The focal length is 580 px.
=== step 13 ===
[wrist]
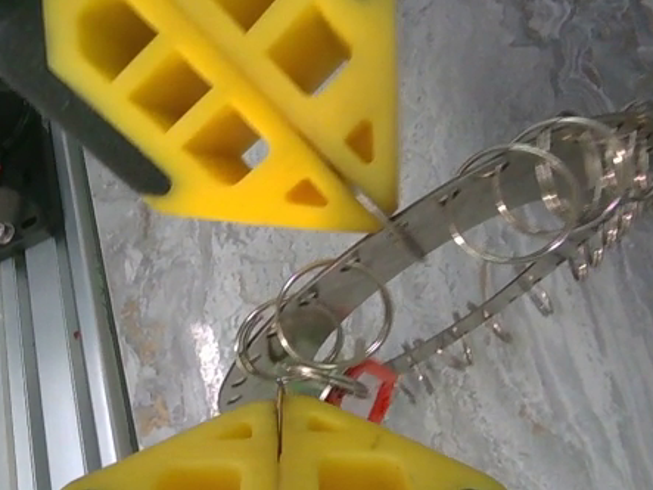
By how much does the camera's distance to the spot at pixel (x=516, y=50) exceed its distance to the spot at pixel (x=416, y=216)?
By about 7.3 in.
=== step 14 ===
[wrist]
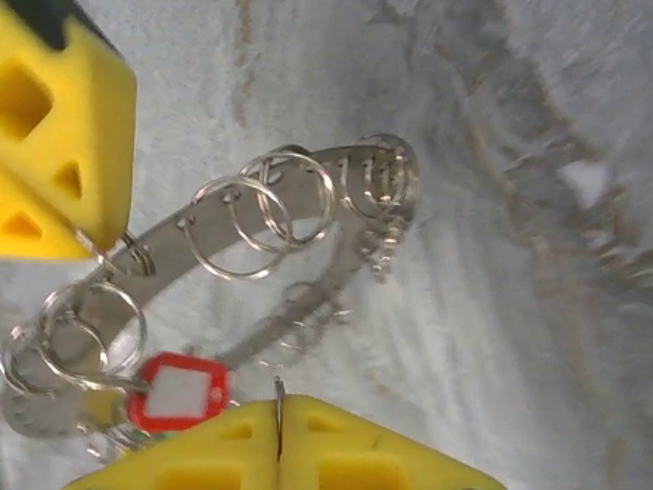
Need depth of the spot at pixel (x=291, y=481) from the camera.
Roughly 2.7 in from the viewpoint.
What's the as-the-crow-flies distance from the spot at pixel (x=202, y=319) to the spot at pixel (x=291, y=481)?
approx 8.0 in
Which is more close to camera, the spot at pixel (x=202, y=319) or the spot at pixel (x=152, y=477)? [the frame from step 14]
Pretty sure it's the spot at pixel (x=152, y=477).
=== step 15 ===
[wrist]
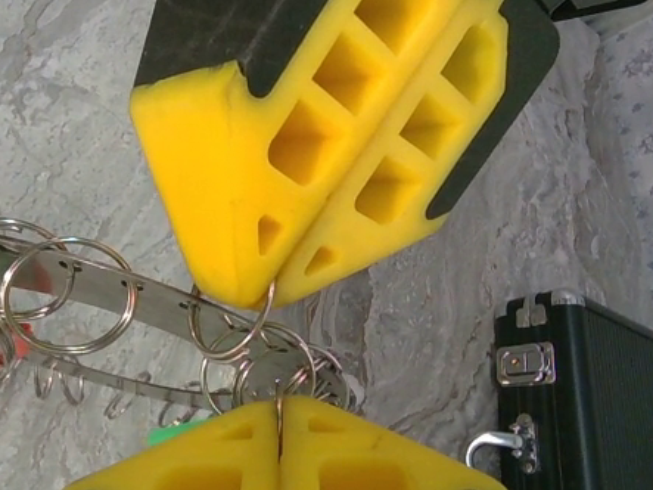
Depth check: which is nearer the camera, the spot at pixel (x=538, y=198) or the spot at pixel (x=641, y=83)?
The closer one is the spot at pixel (x=538, y=198).
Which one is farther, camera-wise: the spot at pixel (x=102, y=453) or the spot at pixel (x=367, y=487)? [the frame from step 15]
The spot at pixel (x=102, y=453) is more distant.
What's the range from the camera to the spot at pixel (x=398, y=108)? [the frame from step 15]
3.5 in.
